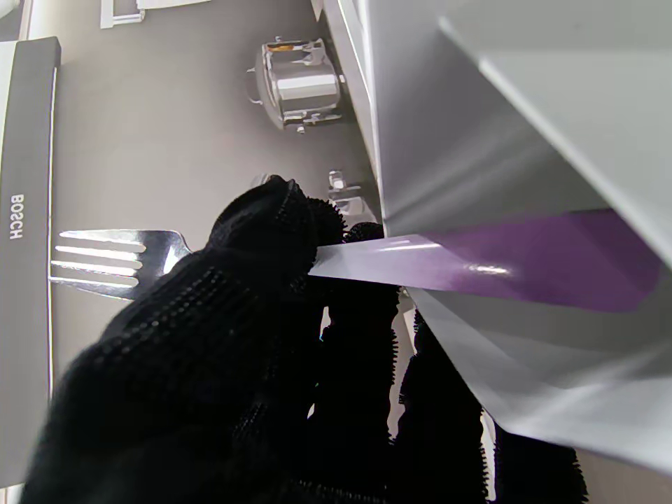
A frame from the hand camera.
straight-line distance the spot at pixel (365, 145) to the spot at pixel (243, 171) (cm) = 13.9
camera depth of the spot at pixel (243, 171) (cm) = 41.9
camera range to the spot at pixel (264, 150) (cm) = 42.9
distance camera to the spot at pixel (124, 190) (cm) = 40.8
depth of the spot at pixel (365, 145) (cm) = 43.7
